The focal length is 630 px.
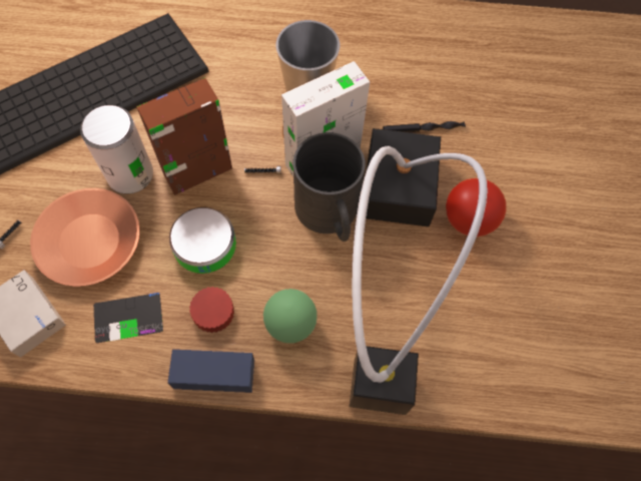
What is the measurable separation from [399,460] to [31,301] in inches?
35.58

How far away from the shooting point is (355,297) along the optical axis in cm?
66.7

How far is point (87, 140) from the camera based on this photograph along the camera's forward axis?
0.772m

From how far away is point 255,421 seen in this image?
1413mm

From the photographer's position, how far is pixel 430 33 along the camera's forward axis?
1011 mm

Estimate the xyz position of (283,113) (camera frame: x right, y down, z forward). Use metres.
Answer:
(-0.046, -0.158, 0.785)

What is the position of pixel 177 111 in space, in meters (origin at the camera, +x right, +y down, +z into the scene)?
(-0.169, -0.153, 0.745)

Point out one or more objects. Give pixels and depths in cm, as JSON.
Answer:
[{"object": "block", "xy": [211, 371], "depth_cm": 74.2}, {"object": "can", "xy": [117, 148], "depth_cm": 77.7}, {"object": "box", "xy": [325, 108], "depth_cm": 76.2}, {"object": "plate", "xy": [84, 236], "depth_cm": 84.7}]

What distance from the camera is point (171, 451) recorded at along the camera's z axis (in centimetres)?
138.2

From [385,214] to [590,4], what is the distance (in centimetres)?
57.3

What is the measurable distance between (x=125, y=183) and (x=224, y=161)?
0.137 metres

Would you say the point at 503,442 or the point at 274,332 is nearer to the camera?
the point at 274,332

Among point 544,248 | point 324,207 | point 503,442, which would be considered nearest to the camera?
point 324,207

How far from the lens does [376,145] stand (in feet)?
2.803

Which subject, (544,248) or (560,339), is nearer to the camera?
(560,339)

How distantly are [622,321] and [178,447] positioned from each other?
3.176 feet

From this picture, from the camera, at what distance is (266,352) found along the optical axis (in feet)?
2.598

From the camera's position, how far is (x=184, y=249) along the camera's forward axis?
31.86 inches
